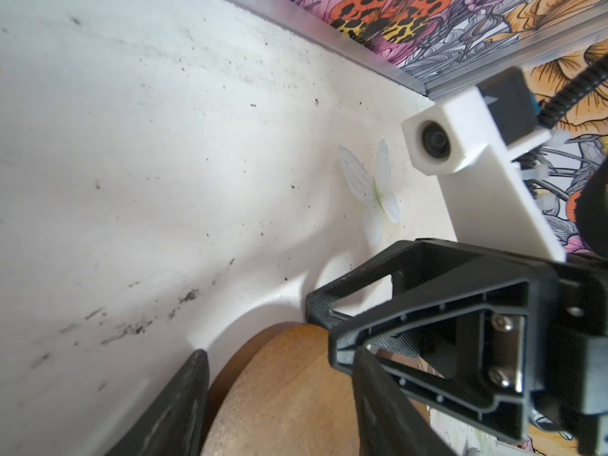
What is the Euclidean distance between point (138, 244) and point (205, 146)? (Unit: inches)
2 inches
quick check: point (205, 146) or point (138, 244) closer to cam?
point (138, 244)
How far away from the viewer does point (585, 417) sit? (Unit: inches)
4 inches
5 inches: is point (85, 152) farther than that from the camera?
no
